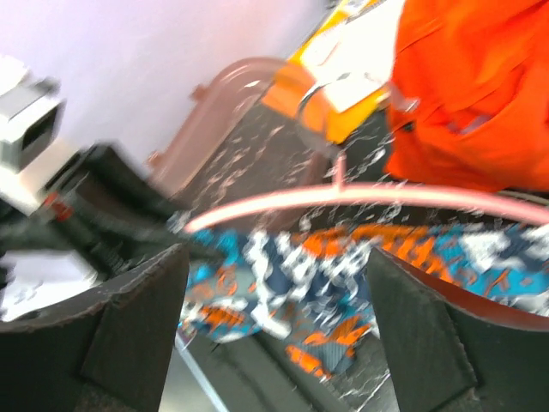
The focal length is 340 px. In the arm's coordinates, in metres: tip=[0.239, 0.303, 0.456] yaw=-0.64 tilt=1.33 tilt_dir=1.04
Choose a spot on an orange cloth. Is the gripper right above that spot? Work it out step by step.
Orange cloth: at (473, 56)
Spot straight below the gripper: (355, 305)
Gap right in the picture ≈ 0.118 m
Gap up in the picture ≈ 0.148 m
Picture right, in the arm's axes = (cos(yaw), sin(yaw)) = (cos(-0.64), sin(-0.64)) = (0.802, -0.597)
Picture up, in the arm's axes = (-sin(yaw), cos(yaw)) = (0.597, 0.802)
Move = gap right * picture right + gap up * picture up = 0.118 * (0.802, -0.597) + 0.148 * (0.597, 0.802) = (0.183, 0.048) m
Target = tip + move = (0.239, 0.303) + (0.183, 0.048) = (0.422, 0.351) m
Length of the move = sqrt(0.183^2 + 0.048^2) = 0.189 m
Lined up (within 0.02 m)? 0.189 >= 0.02, so no
